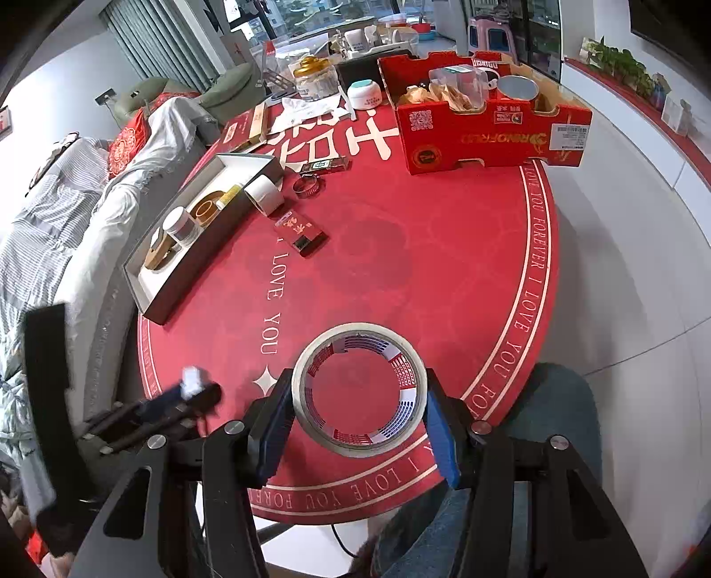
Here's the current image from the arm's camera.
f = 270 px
direct distance the red cardboard box near (489, 129)–the point at (153, 243) (centimeters):
48.3
the red cardboard box near (489, 129) vs the shallow grey tray near (160, 307) farther:
shallow grey tray
the point at (567, 207) z-depth (centimeters):
71.8
shallower of the point at (436, 405) and the white jar near (180, 228):
point at (436, 405)
the small red packet near (302, 234) range from camera (centimeters):
27.9
estimated 3D distance, the shallow grey tray near (160, 307) to the white jar near (180, 228) (centimeters):
10.6
camera range to the point at (153, 243) (centimeters):
33.5
